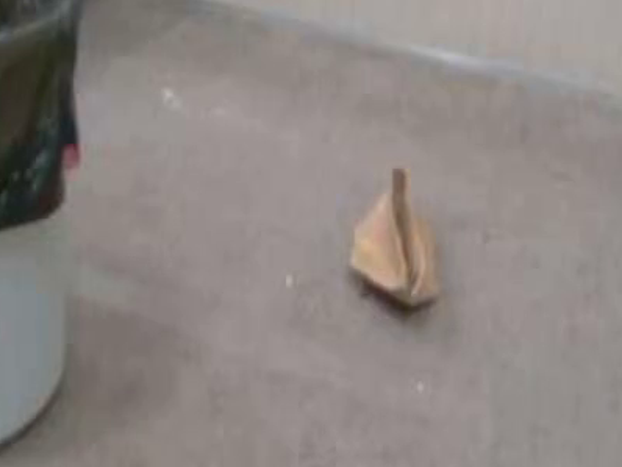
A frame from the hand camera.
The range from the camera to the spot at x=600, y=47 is 141 cm.
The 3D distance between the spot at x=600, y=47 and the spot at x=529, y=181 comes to 42 cm.
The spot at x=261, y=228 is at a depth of 93 cm.
